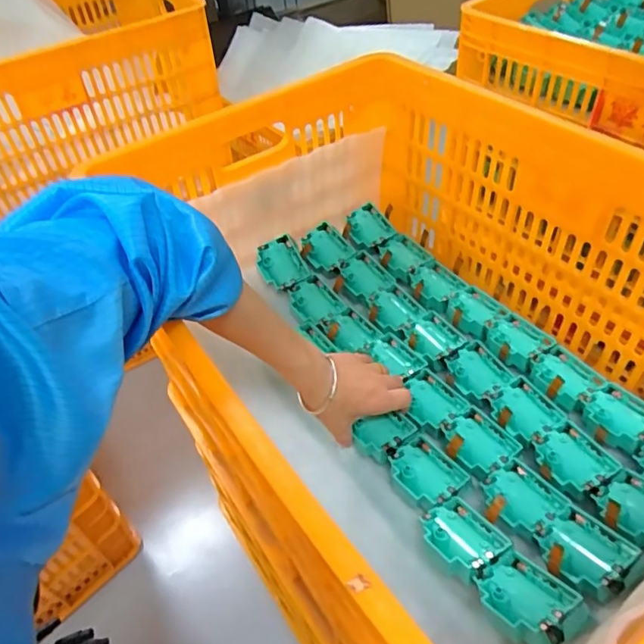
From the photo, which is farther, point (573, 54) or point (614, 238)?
point (573, 54)

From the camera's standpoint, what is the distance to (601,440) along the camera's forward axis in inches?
24.27

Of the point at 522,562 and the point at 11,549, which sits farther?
the point at 522,562

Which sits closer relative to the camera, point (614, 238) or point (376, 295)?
point (614, 238)

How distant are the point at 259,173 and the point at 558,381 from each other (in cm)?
45.8

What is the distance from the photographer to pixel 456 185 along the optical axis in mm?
746

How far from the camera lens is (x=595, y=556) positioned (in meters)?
0.512

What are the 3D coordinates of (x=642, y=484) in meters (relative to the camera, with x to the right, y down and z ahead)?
(0.332, 0.169, 0.583)

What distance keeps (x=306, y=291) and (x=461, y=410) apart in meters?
0.278

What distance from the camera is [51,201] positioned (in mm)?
359

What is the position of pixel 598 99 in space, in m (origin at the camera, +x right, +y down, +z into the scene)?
(0.382, -0.308, 0.764)

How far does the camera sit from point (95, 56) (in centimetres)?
90.1

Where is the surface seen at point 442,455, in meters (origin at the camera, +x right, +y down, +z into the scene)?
(0.135, 0.150, 0.621)

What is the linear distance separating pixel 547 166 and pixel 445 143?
168mm

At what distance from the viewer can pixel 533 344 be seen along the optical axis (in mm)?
710

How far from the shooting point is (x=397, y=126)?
0.779 m

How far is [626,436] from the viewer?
0.611 m

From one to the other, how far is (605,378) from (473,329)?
6.53 inches

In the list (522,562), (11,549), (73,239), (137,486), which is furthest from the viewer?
(137,486)

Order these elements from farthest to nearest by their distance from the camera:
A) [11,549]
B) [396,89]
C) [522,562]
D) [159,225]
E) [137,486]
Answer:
1. [137,486]
2. [396,89]
3. [522,562]
4. [159,225]
5. [11,549]

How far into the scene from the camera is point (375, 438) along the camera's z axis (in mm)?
631

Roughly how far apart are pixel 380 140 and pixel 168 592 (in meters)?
0.946

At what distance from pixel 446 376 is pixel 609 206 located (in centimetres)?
26.9
